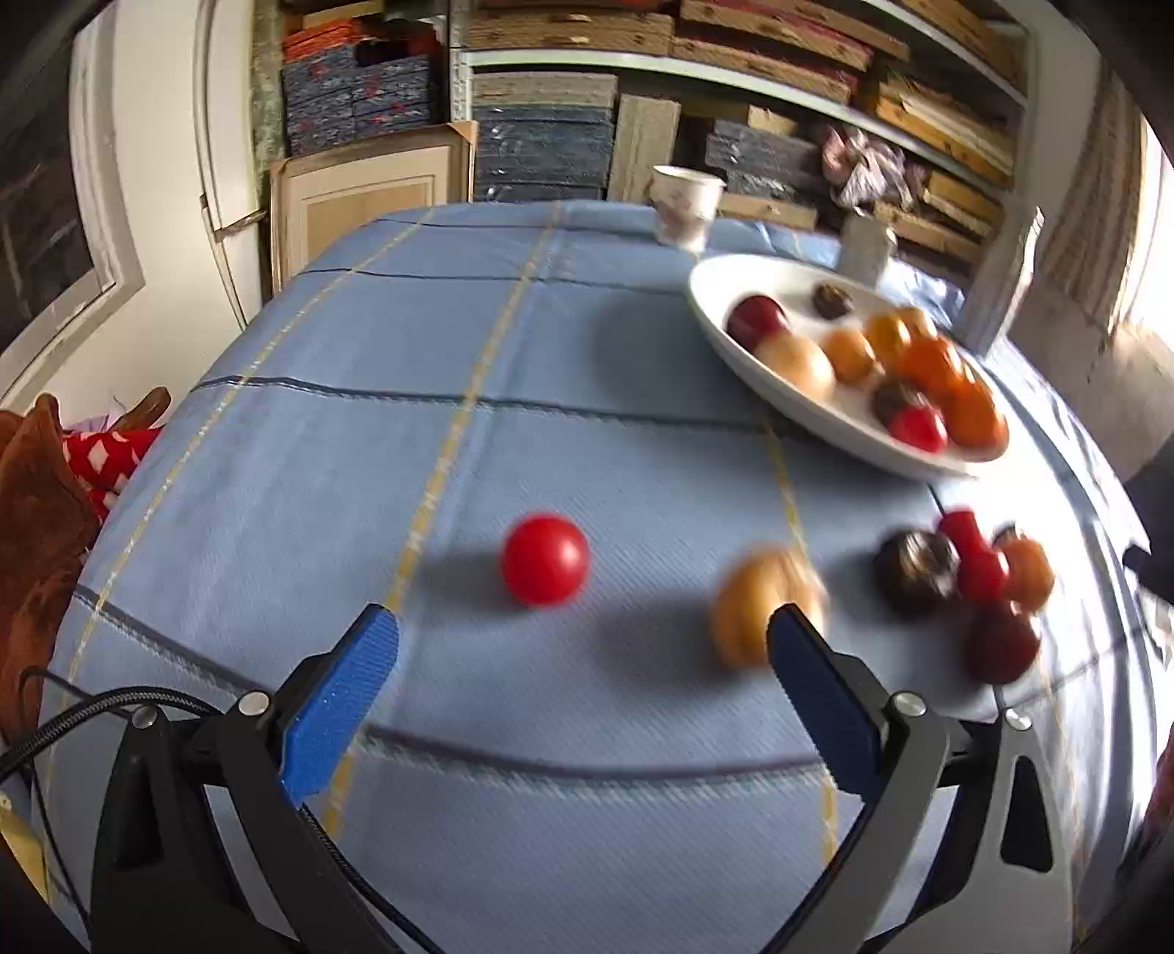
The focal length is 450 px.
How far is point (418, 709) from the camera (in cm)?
12.5
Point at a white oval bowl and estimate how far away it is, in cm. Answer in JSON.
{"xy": [830, 419], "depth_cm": 18.2}
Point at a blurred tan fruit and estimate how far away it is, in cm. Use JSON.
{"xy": [756, 613], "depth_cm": 12.6}
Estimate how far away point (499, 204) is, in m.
0.489
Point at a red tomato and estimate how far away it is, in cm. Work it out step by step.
Location: (545, 560)
Endpoints: (544, 513), (544, 607)
Size in pixels = 607 − 513 = 94 px
True size ≈ 3.1 cm
Distance from the camera = focal length × true size ÷ size in pixels = 450 × 3.1 ÷ 94 = 14.8 cm
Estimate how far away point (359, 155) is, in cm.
90.1
